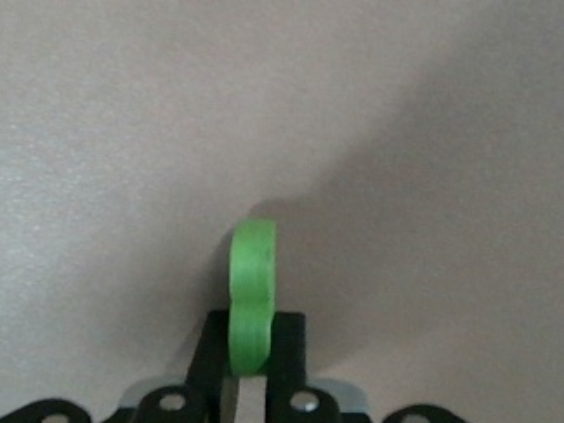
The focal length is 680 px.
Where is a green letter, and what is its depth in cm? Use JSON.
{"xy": [250, 293], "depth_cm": 14.2}
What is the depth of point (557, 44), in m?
0.159
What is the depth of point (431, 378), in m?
0.165
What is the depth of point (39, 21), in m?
0.153
